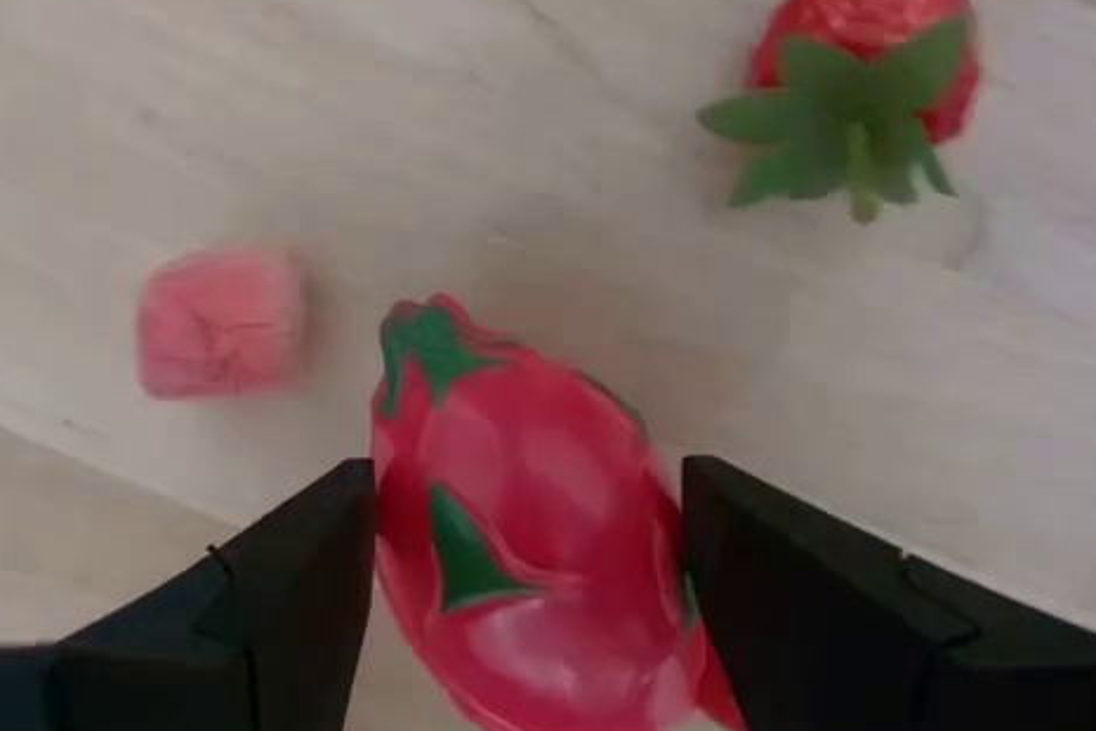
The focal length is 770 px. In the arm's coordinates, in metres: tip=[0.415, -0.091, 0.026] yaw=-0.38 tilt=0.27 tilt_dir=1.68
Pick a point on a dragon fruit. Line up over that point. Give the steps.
Dragon fruit: at (401, 517)
Spot straight below the gripper: (527, 488)
Error right in the image ~ -0.016 m
Error up in the image ~ -0.002 m
Image right, in the arm's axes = (cos(yaw), sin(yaw)) = (cos(-0.38), sin(-0.38)) = (0.929, -0.371)
Image up, in the arm's axes = (-sin(yaw), cos(yaw)) = (0.371, 0.929)
Move = error right * image right + error up * image up = -0.016 * (0.929, -0.371) + (-0.002) * (0.371, 0.929) = (-0.016, 0.004) m
New position = tip + move = (0.415, -0.091) + (-0.016, 0.004) = (0.399, -0.087) m
Length of the move = sqrt((-0.016)**2 + 0.004**2) = 0.016 m
Lined up already (within 0.02 m)? 0.016 < 0.02, so yes
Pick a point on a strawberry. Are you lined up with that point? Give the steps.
Strawberry: at (856, 60)
Spot straight below the gripper: (527, 488)
Error right in the image ~ 0.043 m
Error up in the image ~ 0.059 m
Image right, in the arm's axes = (cos(yaw), sin(yaw)) = (cos(-0.38), sin(-0.38)) = (0.929, -0.371)
Image up, in the arm's axes = (-sin(yaw), cos(yaw)) = (0.371, 0.929)
Move = error right * image right + error up * image up = 0.043 * (0.929, -0.371) + 0.059 * (0.371, 0.929) = (0.062, 0.039) m
New position = tip + move = (0.415, -0.091) + (0.062, 0.039) = (0.477, -0.052) m
Length of the move = sqrt(0.062**2 + 0.039**2) = 0.073 m
Lined up (within 0.02 m)? 0.073 >= 0.02, so no
